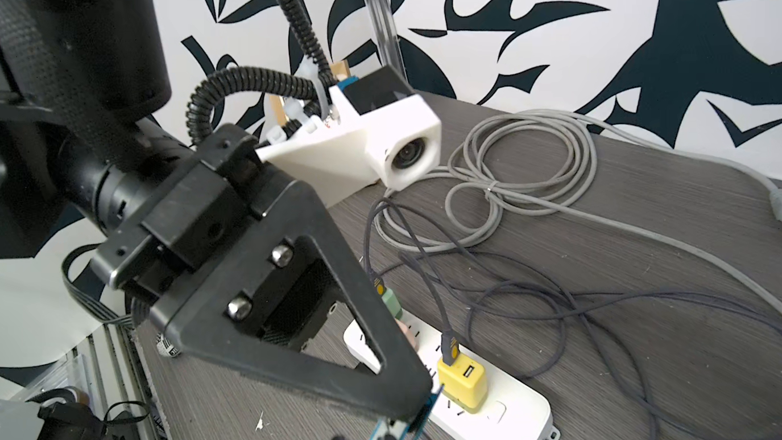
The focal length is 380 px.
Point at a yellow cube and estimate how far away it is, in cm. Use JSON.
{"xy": [464, 380], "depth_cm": 32.7}
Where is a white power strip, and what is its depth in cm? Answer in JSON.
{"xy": [502, 432], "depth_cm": 32.9}
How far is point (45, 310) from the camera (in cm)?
61.1
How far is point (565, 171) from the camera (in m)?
0.507
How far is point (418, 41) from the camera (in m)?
0.764
